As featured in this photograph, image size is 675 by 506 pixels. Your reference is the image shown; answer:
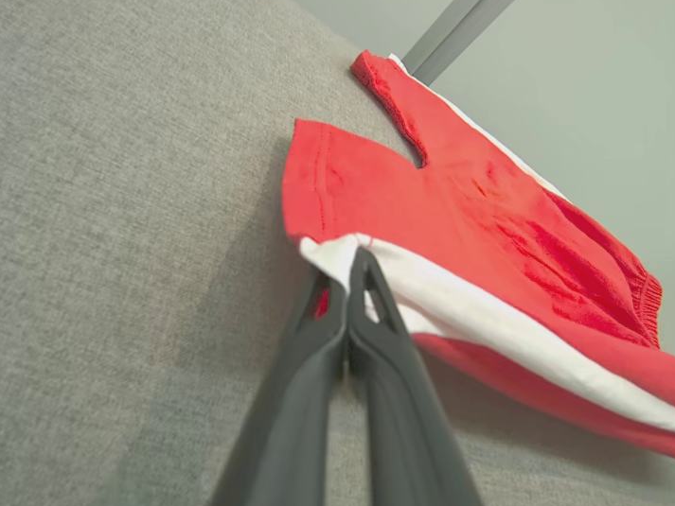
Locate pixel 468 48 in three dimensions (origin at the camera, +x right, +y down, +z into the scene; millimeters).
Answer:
(186, -292, 649)

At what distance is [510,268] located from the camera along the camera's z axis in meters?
0.245

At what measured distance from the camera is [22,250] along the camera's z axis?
116mm

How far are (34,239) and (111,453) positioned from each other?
0.192ft

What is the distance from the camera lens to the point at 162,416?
11.9cm

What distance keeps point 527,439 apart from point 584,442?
0.053 m

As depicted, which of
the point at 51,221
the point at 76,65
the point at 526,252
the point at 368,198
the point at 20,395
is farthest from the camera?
the point at 526,252

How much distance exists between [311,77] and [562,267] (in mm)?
187

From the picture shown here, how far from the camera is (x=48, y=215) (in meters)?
0.125

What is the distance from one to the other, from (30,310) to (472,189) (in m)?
0.230

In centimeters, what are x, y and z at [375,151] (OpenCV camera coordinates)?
(1.9, -4.9, 22.4)

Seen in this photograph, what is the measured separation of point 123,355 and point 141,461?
0.087ft

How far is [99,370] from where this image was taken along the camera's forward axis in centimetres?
11.4

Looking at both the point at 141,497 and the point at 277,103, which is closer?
the point at 141,497

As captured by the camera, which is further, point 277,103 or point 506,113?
point 506,113

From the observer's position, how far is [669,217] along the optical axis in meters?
0.860

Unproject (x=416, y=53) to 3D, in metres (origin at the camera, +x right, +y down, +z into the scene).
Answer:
(0.113, -0.287, 0.655)

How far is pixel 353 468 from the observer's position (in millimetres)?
147

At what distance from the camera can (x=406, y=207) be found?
212 mm

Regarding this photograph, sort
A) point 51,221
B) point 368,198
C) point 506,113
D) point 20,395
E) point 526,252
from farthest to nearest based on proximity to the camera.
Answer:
point 506,113 > point 526,252 > point 368,198 > point 51,221 > point 20,395

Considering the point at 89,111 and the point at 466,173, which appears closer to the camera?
the point at 89,111

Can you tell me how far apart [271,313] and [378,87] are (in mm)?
197

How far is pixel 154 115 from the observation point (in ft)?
0.550
